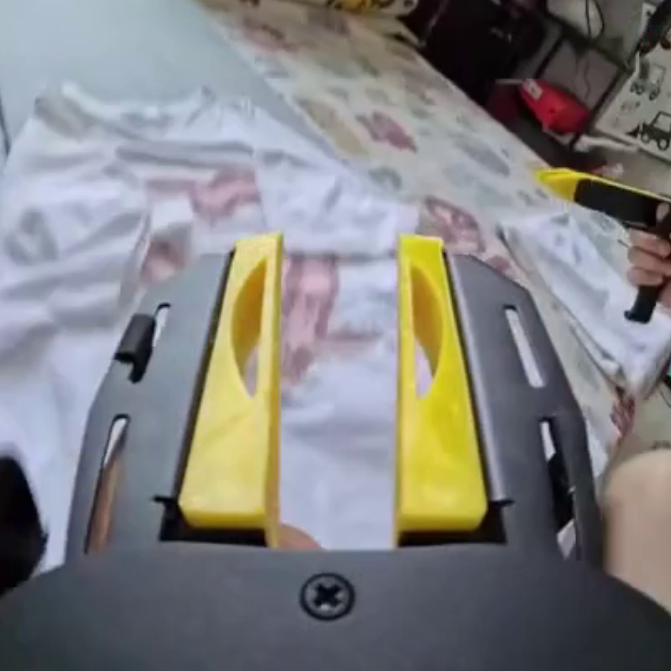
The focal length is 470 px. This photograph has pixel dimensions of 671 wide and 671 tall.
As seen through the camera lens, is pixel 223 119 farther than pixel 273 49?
No

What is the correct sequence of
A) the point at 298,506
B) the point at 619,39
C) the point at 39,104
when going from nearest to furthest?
the point at 298,506 < the point at 39,104 < the point at 619,39

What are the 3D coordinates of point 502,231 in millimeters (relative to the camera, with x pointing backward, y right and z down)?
(-1314, 497, -292)

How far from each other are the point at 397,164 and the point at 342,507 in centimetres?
104.4

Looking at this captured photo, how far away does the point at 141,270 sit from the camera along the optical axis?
65.7 cm

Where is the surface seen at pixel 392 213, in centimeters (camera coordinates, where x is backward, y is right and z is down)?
(-106.9, 13.4, -28.2)

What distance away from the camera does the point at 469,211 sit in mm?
1345

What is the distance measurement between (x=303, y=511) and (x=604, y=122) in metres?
3.661

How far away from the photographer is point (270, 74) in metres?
1.329

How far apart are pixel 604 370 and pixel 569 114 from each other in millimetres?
2649

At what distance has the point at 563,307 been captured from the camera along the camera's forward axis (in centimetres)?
122.5

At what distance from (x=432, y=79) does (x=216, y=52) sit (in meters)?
1.406

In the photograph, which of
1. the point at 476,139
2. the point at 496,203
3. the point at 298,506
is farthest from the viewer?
the point at 476,139

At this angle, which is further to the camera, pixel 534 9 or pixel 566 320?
pixel 534 9

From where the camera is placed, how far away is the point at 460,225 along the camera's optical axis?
4.153ft

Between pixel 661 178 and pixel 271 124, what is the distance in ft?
11.549

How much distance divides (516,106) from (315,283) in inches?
125.93

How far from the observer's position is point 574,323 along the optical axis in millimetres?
1207

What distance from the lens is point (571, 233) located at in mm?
1433

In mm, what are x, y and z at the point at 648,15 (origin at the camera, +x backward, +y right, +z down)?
(-2292, 2207, -2070)

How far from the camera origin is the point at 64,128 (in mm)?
725

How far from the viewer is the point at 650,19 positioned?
2.245 m
